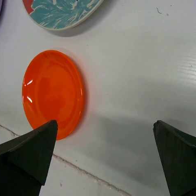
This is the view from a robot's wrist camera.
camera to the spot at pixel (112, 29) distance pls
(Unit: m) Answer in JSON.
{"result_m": 0.211}
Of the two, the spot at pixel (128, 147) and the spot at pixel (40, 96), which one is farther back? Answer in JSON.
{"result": "spot at pixel (40, 96)"}
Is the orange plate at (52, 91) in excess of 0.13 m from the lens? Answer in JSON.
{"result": true}
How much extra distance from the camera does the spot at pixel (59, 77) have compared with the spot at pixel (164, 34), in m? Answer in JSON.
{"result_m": 0.096}
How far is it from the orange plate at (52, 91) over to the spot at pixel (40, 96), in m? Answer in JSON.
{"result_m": 0.035}
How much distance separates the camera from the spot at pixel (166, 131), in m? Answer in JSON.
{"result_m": 0.115}
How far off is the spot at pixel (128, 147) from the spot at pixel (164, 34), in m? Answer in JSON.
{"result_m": 0.146}
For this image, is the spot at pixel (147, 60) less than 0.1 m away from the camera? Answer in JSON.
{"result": false}
